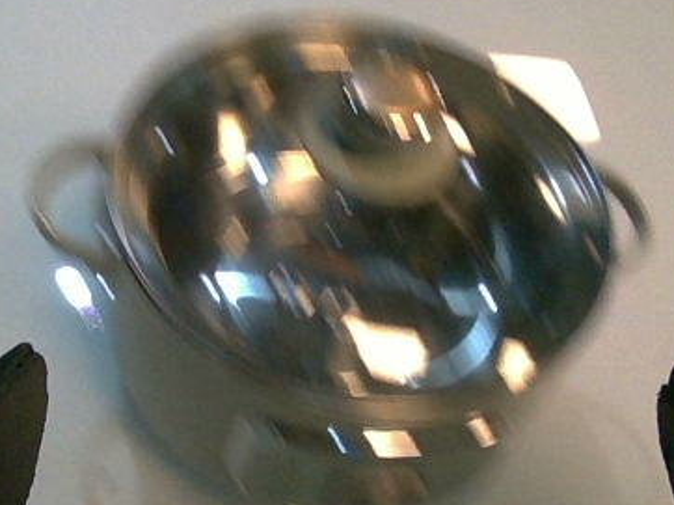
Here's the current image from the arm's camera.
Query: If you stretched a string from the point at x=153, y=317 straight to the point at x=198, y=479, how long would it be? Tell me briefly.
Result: Best guess: 129 mm.
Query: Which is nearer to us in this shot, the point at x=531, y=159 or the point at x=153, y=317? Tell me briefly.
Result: Closer: the point at x=153, y=317
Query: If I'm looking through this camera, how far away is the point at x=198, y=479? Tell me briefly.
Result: Around 387 mm.
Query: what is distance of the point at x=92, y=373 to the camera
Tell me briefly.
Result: Depth: 408 mm.
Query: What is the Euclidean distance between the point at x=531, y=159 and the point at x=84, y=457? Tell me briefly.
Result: Roughly 270 mm.
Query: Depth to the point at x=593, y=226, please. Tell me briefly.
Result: The camera is 349 mm from the point at x=593, y=226.
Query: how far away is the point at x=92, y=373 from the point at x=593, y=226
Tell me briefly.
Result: Straight line: 272 mm.
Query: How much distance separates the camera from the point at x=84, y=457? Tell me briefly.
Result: I'd estimate 382 mm.
